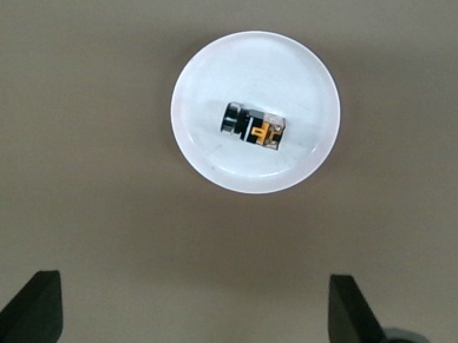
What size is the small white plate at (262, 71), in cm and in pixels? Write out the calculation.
Physical size ≈ 18.5 cm
Opposite edges: (171, 111), (339, 111)
Size in the image = 339 − 171 = 168 px
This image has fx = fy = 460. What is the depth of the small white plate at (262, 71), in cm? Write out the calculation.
Depth = focal length × physical size / size in the image = 460 × 18.5 / 168 = 50.7 cm
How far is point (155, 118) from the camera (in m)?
0.532
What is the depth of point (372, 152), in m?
0.520
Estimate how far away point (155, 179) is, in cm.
55.4
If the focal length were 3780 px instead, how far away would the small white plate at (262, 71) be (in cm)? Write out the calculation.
Depth = focal length × physical size / size in the image = 3780 × 18.5 / 168 = 416.2 cm
